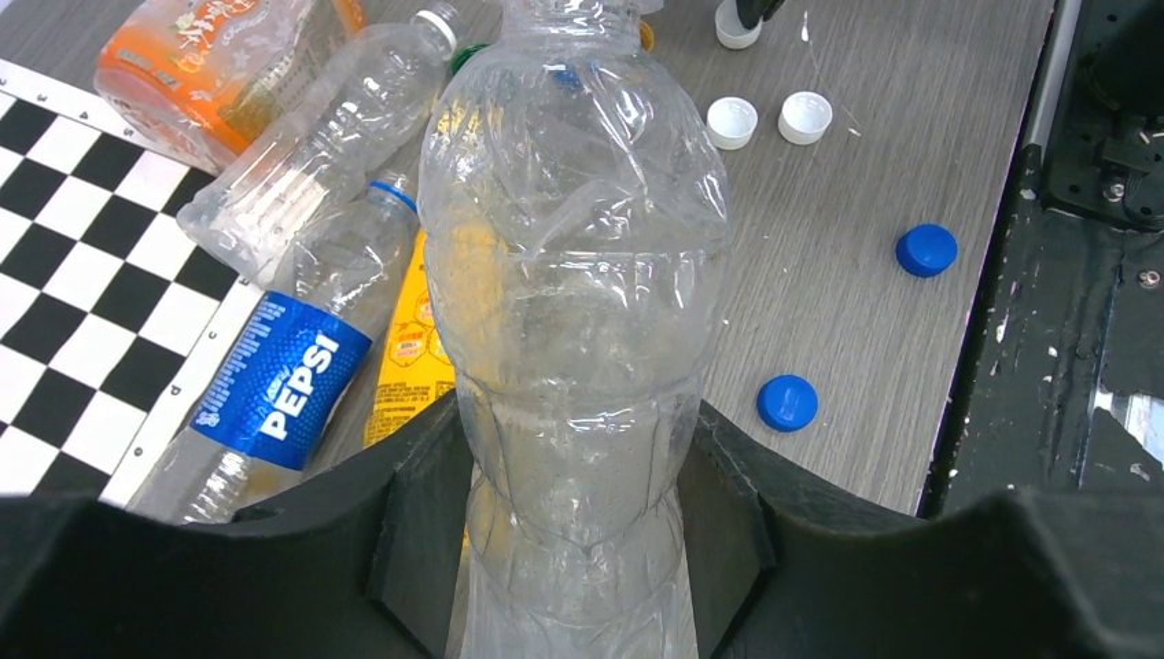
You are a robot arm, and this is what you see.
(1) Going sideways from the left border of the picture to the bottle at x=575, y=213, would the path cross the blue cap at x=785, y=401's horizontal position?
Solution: No
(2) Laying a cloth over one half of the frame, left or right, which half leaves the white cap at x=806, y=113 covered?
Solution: Right
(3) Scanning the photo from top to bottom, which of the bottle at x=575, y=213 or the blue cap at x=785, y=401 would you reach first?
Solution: The bottle
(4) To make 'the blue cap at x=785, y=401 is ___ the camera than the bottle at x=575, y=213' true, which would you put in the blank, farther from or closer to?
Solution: Farther from
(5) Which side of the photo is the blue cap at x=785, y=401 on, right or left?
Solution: Right
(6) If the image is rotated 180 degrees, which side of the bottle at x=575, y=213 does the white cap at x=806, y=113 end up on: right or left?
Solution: Left
